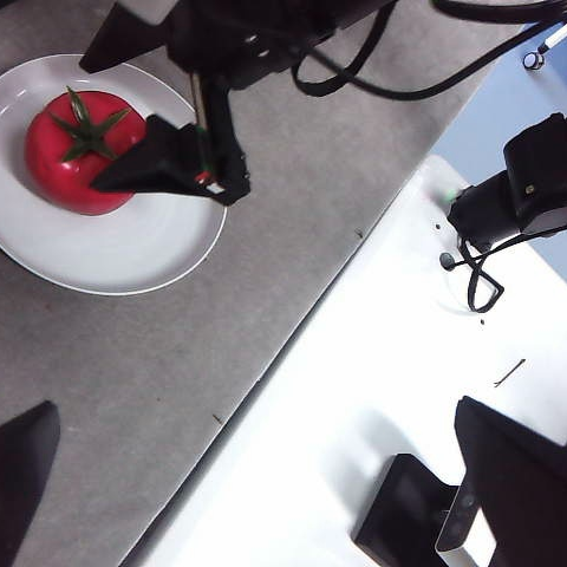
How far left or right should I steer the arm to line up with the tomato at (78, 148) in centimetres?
left 11.6
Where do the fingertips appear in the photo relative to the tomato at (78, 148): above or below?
below
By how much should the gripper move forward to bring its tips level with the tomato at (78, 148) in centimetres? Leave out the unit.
24.6
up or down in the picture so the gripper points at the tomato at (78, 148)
up
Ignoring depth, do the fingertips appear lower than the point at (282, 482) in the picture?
no
